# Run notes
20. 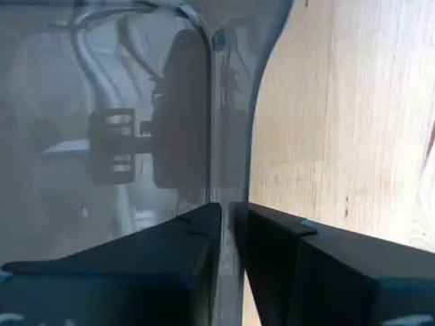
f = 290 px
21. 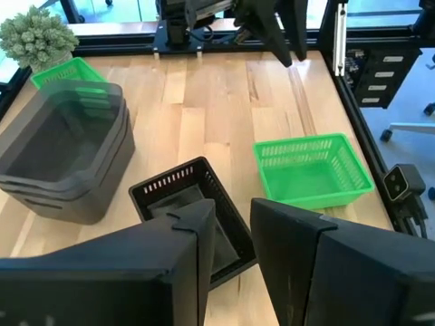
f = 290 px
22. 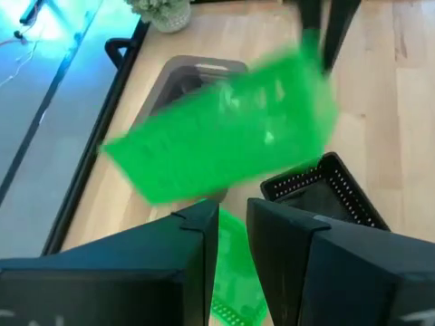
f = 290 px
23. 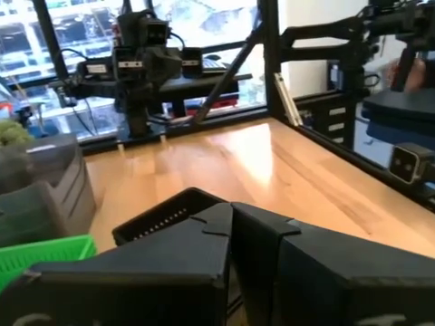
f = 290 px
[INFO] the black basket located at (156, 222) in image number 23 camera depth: 0.339m
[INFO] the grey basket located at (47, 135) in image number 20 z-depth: 0.125m
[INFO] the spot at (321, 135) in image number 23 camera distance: 0.652m
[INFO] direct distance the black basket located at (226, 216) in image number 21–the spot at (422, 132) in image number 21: 1.593m
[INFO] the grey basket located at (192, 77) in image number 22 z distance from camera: 0.523m
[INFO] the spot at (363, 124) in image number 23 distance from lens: 1.687m
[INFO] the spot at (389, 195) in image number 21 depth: 0.469m
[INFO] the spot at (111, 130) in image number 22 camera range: 0.598m
